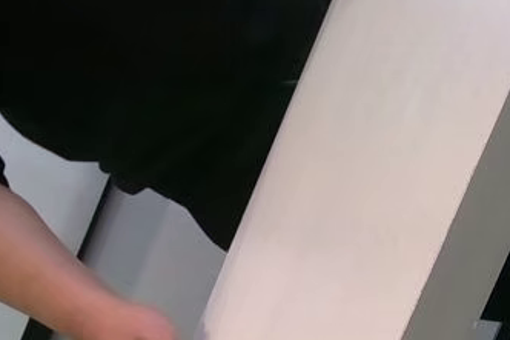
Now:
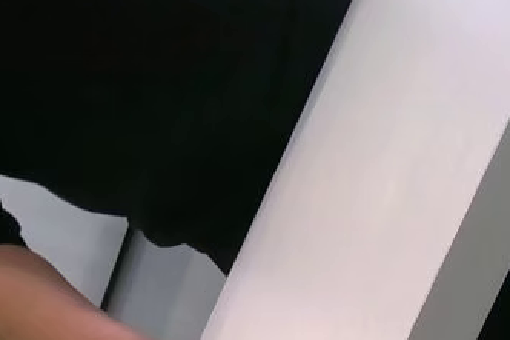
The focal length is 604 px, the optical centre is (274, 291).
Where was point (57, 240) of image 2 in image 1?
[39, 188]
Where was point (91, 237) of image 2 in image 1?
[71, 186]
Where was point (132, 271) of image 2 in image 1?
[110, 219]
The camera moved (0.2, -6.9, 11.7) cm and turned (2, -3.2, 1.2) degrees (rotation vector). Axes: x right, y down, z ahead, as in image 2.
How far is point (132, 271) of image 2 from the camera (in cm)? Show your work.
In image 1: (110, 219)
Lens distortion: small
With the camera's turn undone = (110, 219) rotated by (-2, 3.2, -1.2) degrees = (145, 244)
Shift in y = 244 - 271 = -27 px
Pixels from centre = 244 - 291 = -47 px
Depth = (focal length * move down - pixels from centre * move ahead) / shift = (604 * (-6.9) - (-47) * 11.7) / (-27) = (-4167.6 - (-549.9)) / (-27) = -3617.7 / (-27) = 134.0 cm
